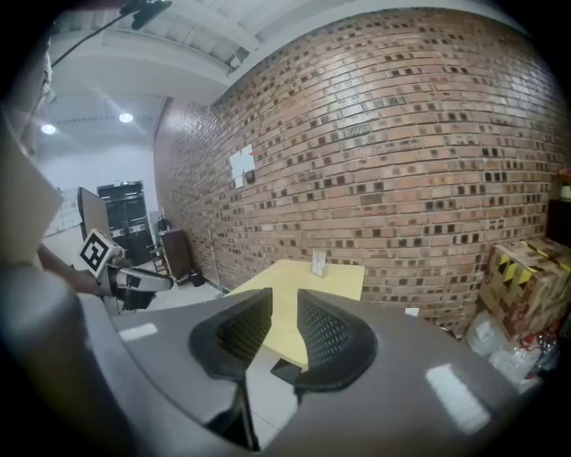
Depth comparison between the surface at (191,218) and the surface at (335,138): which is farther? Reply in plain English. The more distant is the surface at (191,218).
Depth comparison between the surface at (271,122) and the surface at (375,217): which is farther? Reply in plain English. The more distant is the surface at (271,122).
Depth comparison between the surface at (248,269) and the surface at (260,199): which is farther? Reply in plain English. The more distant is the surface at (248,269).
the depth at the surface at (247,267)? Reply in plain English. About 133.8cm.
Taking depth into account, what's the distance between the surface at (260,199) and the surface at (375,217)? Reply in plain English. Somewhere around 80.3cm.
